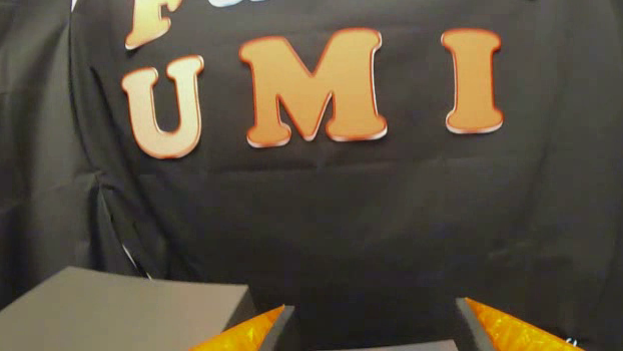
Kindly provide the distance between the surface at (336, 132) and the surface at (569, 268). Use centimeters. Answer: Roughly 89.8 centimeters
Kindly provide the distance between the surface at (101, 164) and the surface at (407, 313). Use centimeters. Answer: Roughly 124.4 centimeters
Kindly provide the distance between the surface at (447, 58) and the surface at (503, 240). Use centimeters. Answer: Roughly 61.8 centimeters
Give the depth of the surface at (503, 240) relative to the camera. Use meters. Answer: Roughly 0.827 meters
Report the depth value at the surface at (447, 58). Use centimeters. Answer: Roughly 75.7 centimeters
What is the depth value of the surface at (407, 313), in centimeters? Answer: Roughly 93.7 centimeters
